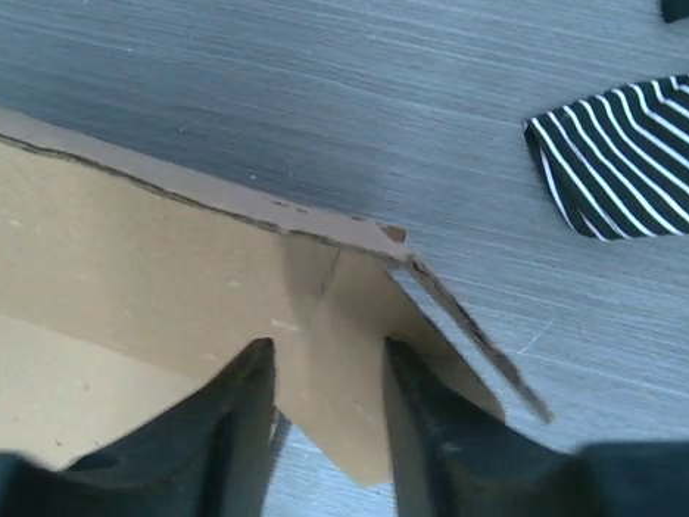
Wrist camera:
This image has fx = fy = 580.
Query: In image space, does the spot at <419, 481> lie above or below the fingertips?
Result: below
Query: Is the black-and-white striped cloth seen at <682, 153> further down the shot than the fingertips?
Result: no
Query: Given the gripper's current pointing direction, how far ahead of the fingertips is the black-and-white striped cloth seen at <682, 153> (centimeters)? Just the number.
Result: 15.9
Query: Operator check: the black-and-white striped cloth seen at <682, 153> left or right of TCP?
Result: right
